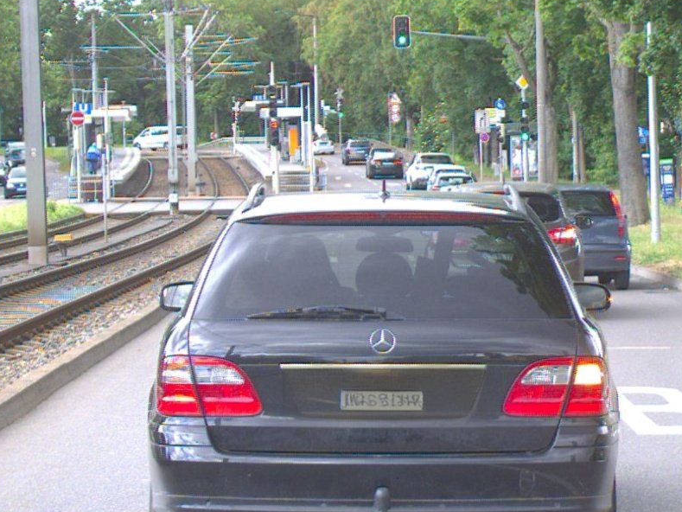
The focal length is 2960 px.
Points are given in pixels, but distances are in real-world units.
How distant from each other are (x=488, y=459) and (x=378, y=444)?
1.27 ft

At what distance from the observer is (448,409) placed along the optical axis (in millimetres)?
10296

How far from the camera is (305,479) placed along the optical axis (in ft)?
33.3

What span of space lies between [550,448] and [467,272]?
0.68 meters

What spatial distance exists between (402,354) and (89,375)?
468 inches

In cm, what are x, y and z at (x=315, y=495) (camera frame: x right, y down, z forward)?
(-8, 82, 1019)

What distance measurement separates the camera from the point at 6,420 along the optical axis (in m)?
17.1

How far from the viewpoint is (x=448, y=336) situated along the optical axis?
10.3 meters

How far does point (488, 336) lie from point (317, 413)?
65cm

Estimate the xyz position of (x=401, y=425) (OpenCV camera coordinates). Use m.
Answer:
(0.21, 0.58, 10.32)

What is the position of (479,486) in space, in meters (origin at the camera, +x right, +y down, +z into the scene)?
(0.48, 0.79, 10.20)

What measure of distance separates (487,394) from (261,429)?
2.63ft

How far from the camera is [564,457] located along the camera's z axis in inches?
404

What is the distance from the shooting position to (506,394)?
1031 centimetres

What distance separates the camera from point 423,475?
33.6 feet

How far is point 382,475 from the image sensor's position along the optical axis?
33.5ft

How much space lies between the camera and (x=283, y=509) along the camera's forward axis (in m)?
10.2

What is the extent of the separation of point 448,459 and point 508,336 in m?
0.47
